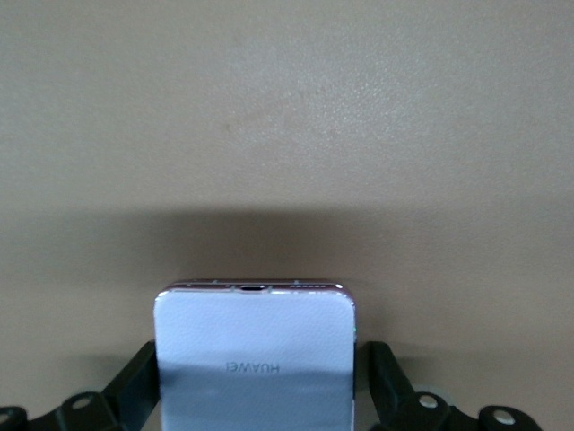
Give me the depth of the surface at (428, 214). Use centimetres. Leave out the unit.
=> 13.4
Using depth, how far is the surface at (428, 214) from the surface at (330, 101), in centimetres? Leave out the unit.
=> 5.7
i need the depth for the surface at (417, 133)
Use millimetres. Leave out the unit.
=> 131
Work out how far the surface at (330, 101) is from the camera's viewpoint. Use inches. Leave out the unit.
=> 5.1
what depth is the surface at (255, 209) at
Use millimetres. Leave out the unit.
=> 136
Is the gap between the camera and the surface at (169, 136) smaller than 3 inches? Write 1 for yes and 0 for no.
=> 0
